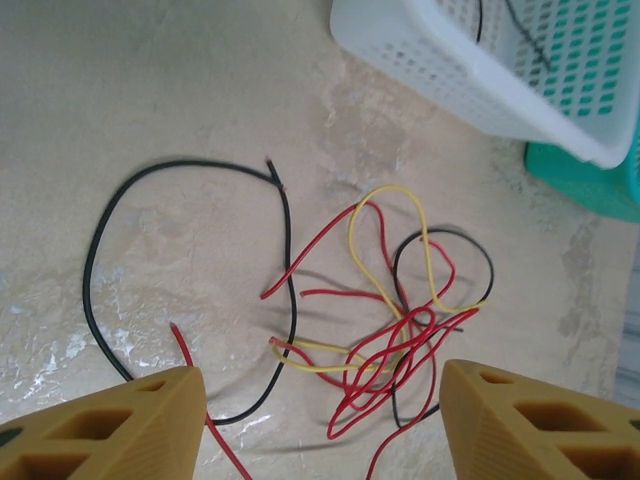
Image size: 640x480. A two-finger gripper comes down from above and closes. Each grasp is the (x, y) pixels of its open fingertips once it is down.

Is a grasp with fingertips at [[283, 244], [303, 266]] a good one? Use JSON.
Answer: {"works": true}

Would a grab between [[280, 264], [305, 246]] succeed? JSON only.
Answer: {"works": false, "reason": "too_narrow"}

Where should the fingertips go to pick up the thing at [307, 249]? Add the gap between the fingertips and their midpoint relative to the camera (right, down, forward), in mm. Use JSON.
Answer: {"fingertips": [[270, 248], [309, 272]], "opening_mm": 34, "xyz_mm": [-16, 15, 252]}

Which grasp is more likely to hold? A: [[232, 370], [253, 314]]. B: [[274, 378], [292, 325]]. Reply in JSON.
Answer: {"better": "B", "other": "misses"}

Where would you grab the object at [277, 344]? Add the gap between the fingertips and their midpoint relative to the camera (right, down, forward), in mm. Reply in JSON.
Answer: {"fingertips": [[288, 380], [303, 327]], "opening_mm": 35, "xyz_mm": [-13, 75, 252]}

